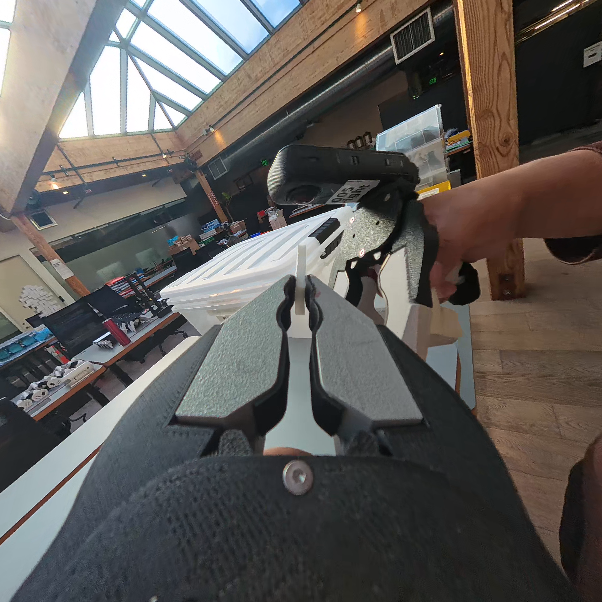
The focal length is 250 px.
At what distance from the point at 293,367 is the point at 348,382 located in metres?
0.411

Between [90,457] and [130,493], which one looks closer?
[130,493]

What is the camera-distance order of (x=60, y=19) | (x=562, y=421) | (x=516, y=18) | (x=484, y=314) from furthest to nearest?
1. (x=516, y=18)
2. (x=60, y=19)
3. (x=484, y=314)
4. (x=562, y=421)

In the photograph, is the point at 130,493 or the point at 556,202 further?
the point at 556,202

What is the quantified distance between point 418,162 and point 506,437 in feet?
5.074

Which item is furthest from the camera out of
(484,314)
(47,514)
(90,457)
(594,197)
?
(484,314)

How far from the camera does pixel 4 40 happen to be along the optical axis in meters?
3.095

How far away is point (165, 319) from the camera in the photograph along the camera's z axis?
189.7 centimetres

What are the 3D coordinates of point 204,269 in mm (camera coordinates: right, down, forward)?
(-319, -103, 836)

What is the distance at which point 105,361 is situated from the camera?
1607mm

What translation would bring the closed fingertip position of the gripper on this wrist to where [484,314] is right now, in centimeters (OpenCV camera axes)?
(121.3, 10.3, 151.3)

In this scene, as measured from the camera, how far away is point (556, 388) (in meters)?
1.126

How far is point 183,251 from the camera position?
14.159 ft

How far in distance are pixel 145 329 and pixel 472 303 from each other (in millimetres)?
2378

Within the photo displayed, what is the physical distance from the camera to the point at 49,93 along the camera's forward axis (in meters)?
2.574

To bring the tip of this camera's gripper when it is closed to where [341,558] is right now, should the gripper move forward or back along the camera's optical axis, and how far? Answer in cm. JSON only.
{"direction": "back", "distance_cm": 11.2}

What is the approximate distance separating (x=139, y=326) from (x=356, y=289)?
86.75 inches

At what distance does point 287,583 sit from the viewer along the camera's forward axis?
0.038m

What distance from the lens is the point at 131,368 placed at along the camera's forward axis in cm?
335.5

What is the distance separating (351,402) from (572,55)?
7.060 m

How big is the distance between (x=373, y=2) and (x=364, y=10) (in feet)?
0.530

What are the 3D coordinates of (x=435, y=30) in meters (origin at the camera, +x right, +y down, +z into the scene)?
(2.369, -4.773, 4.453)

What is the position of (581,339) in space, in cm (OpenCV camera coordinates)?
(140.9, 19.1, 126.8)

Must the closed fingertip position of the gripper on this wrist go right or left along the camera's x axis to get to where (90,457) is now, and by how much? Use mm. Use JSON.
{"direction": "left", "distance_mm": 406}

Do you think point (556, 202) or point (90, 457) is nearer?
point (556, 202)

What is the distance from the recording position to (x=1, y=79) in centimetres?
306.5

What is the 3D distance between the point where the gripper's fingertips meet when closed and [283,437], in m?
0.282
